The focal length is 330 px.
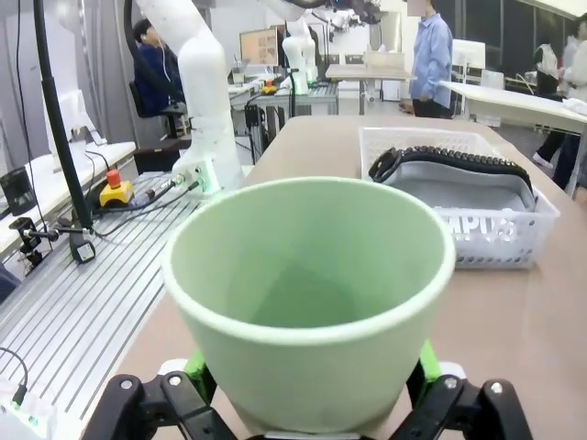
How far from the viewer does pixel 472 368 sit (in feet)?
0.75

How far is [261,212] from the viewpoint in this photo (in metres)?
0.13

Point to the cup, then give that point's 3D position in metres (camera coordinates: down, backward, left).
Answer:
(310, 298), at (0.031, -0.152, -0.010)

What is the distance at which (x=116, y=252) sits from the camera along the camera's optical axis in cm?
64.6

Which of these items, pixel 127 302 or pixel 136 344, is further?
pixel 127 302

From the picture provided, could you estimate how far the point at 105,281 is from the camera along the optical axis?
0.57 meters

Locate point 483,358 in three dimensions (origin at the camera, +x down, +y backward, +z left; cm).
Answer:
(10.8, -23.4, -16.5)

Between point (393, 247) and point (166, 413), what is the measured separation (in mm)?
99

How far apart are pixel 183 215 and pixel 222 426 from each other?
713 mm

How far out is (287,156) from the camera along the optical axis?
2.194ft

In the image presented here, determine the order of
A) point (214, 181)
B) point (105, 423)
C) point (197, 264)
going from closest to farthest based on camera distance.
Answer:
point (105, 423), point (197, 264), point (214, 181)

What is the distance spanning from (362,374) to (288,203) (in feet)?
0.24

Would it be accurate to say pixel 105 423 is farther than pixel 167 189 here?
No

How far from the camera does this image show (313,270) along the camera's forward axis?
0.475 ft

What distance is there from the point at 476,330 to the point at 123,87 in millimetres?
3916

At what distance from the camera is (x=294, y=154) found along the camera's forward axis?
0.68 m

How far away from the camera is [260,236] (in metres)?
0.13

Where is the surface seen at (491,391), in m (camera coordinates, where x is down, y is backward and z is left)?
(0.051, -0.084, -0.065)
